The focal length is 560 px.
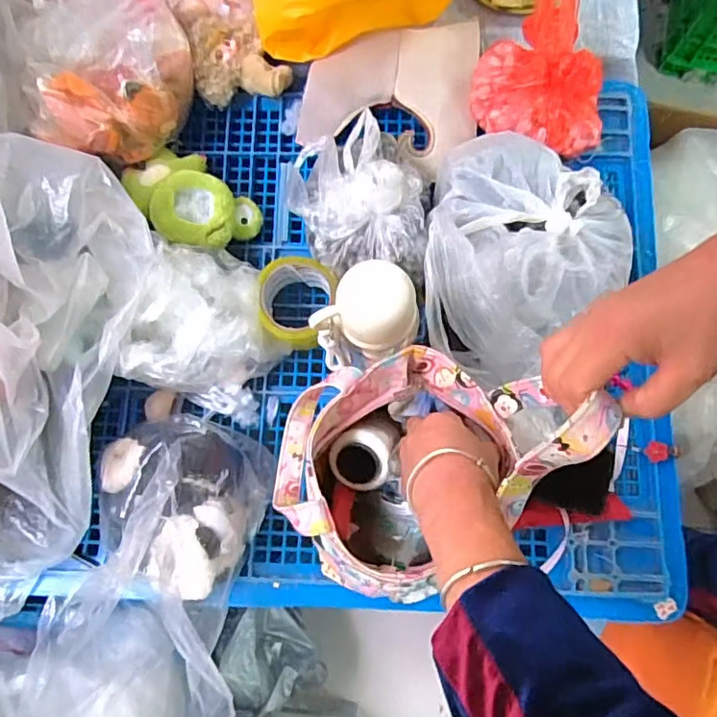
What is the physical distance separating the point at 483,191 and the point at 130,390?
0.46 metres

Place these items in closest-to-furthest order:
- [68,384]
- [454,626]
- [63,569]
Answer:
1. [454,626]
2. [68,384]
3. [63,569]

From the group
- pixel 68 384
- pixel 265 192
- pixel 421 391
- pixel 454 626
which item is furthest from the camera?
pixel 265 192

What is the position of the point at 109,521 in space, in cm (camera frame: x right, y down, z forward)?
(-25.8, 16.9, 58.2)

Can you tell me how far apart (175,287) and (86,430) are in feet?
0.55

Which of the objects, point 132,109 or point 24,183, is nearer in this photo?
point 24,183

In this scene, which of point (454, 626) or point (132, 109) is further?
point (132, 109)

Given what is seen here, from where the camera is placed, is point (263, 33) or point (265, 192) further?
point (265, 192)

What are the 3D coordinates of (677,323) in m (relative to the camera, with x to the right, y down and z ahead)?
(0.179, -0.020, 0.316)

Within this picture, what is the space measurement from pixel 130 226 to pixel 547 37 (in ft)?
1.65

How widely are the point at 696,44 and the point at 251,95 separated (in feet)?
3.41

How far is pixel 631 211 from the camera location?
707 mm

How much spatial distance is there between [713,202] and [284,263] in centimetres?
67.2

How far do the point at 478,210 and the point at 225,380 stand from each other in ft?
1.08

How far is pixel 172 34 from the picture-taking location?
25.59 inches

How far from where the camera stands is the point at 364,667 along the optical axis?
1082 millimetres

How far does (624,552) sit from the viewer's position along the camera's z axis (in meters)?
0.60

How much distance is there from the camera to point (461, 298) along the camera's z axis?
52.8 centimetres

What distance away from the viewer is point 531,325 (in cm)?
56.8

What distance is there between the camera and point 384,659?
42.95 inches

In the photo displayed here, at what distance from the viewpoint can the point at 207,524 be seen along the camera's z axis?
0.57 metres

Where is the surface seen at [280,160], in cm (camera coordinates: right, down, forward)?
(-10.1, -25.5, 72.7)

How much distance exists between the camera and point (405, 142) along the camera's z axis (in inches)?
26.90
